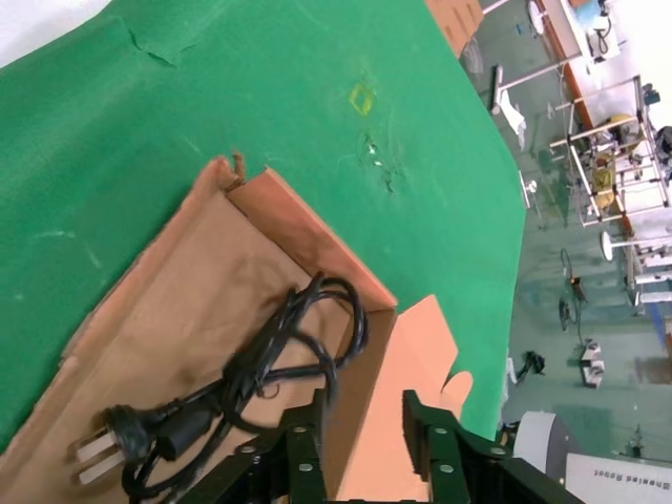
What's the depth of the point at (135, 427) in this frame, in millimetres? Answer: approx. 222 mm
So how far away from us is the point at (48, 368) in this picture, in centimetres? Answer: approx. 22.4 cm
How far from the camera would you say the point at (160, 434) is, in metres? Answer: approx. 0.228 m
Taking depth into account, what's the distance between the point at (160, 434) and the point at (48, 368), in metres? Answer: approx. 0.071 m
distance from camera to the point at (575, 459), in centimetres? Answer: approx. 201.1 cm
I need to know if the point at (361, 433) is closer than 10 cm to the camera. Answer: no
